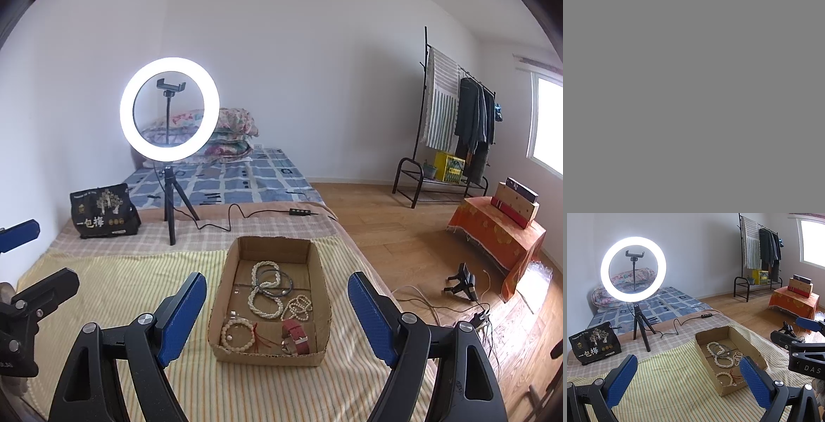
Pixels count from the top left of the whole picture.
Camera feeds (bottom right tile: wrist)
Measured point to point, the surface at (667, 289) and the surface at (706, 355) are 1.25 meters apart.
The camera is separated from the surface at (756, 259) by 1.87 meters.
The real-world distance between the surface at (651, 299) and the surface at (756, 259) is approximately 1.91 meters.
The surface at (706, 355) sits 0.45 meters from the camera.
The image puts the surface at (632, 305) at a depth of 1.09 meters.
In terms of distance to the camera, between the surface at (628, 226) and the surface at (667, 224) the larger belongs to the surface at (667, 224).
